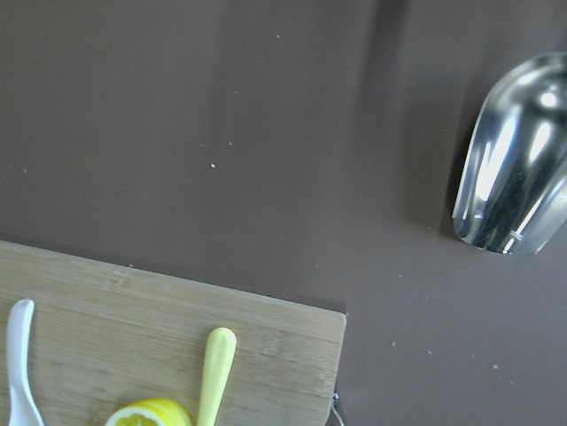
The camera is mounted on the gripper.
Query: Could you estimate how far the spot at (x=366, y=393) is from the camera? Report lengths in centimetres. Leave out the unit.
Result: 33.2
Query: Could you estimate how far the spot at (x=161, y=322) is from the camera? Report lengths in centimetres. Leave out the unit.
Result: 33.0
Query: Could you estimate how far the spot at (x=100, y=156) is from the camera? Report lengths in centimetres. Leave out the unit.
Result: 35.1
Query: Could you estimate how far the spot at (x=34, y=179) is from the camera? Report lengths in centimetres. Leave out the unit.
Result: 35.7
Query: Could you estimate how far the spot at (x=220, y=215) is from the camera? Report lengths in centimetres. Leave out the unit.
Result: 34.2
